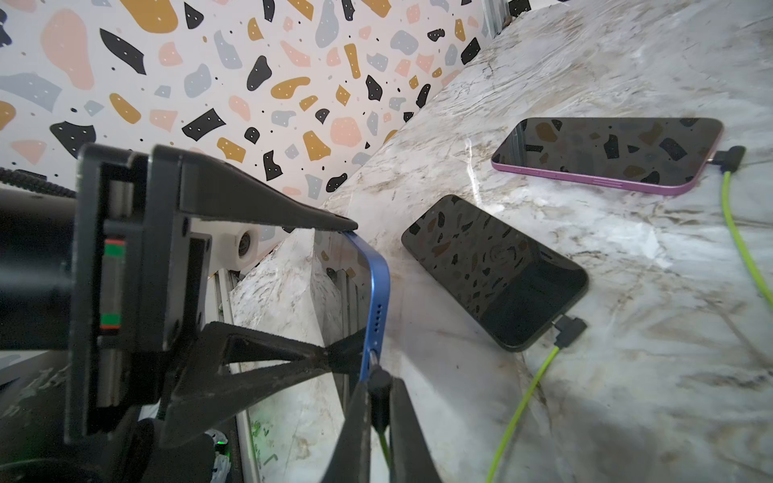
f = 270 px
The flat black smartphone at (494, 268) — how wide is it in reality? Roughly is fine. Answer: approximately 3 inches
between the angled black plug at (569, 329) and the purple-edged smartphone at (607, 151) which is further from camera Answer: the purple-edged smartphone
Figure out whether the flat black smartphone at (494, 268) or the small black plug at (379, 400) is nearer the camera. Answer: the small black plug
